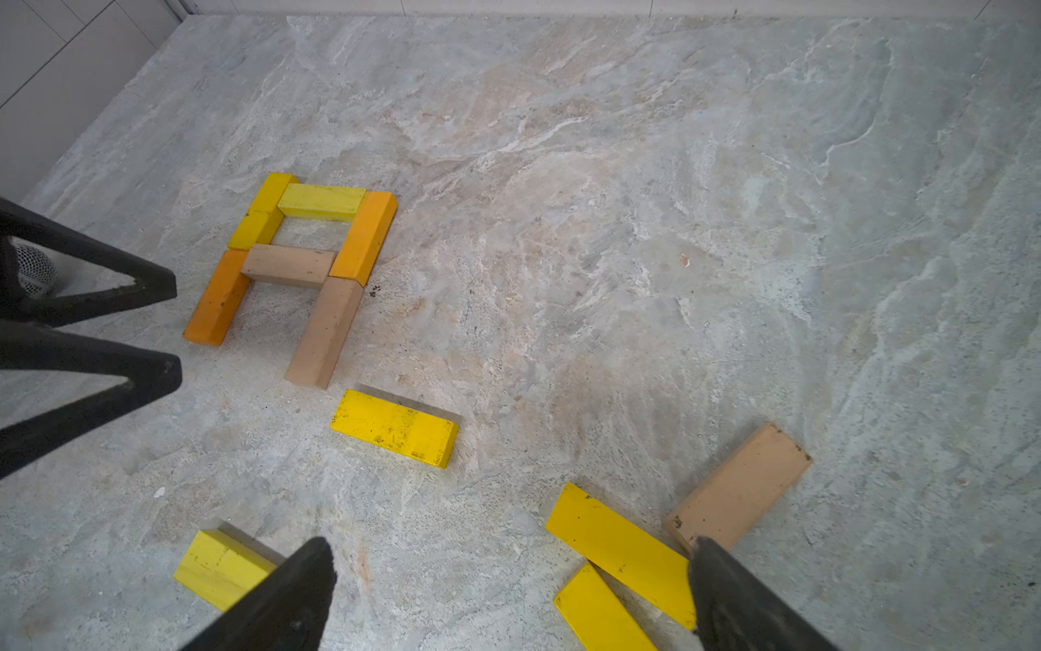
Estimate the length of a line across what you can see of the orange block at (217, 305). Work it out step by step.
True size ~ 9.1 cm
Edges: (199, 343), (245, 250)
Apparent size = sqrt((245 - 199)**2 + (343 - 250)**2) = 104 px
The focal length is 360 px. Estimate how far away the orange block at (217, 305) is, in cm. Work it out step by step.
Distance from the camera = focal length * true size / apparent size = 360 * 9.1 / 104 = 31.5 cm
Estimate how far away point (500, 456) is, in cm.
26.0
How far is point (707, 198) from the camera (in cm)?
31.5
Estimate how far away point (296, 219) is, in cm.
38.2
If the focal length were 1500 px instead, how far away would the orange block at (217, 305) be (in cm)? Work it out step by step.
Distance from the camera = focal length * true size / apparent size = 1500 * 9.1 / 104 = 131.2 cm
